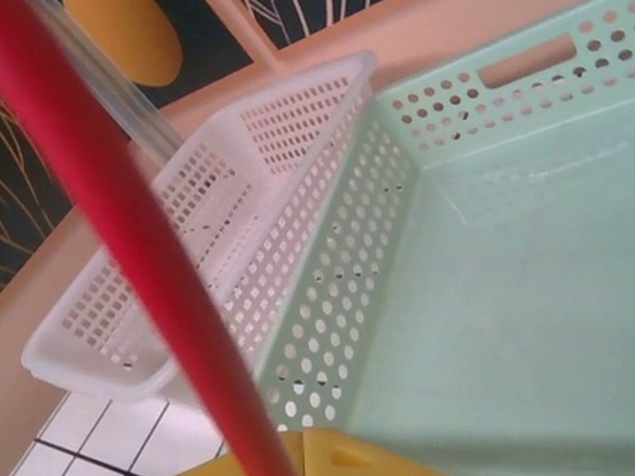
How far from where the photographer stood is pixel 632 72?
418 mm

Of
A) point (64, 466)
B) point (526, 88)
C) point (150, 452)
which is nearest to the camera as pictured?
point (526, 88)

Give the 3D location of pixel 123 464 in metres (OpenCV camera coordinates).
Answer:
(-0.165, 0.193, 0.500)

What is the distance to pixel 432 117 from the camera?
19.42 inches

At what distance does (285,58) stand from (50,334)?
37.9cm

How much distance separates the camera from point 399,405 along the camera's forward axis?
0.369 meters

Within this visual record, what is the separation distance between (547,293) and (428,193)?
0.164 m

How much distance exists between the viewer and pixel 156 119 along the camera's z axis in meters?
0.846

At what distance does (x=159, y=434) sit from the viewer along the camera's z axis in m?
0.499

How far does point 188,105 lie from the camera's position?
0.804 m

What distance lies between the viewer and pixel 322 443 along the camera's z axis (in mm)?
84

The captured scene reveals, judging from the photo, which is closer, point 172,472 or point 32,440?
point 172,472

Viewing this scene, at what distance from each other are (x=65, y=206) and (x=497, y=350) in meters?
0.609

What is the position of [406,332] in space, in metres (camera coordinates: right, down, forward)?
(0.060, 0.064, 0.407)

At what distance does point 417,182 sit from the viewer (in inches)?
20.32

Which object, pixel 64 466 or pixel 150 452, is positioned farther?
pixel 64 466

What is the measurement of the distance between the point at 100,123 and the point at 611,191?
0.402 metres

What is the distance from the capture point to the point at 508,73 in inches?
17.86

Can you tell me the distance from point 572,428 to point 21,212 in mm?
666

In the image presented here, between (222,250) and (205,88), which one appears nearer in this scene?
(222,250)

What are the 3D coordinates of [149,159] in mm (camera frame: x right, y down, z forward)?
(-243, -113, 855)

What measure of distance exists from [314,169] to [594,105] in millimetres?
208

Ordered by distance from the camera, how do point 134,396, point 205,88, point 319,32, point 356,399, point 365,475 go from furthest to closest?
point 205,88, point 319,32, point 356,399, point 134,396, point 365,475
